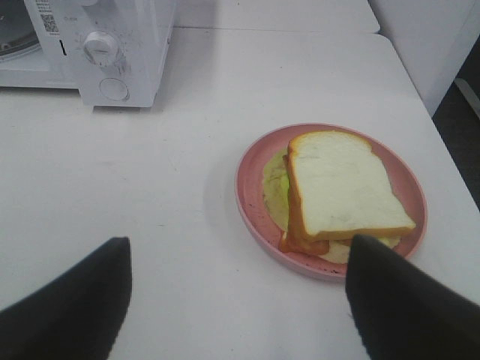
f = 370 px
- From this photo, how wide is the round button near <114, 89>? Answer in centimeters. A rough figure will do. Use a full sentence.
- The physical width of the round button near <114, 89> comes out to 3 cm.
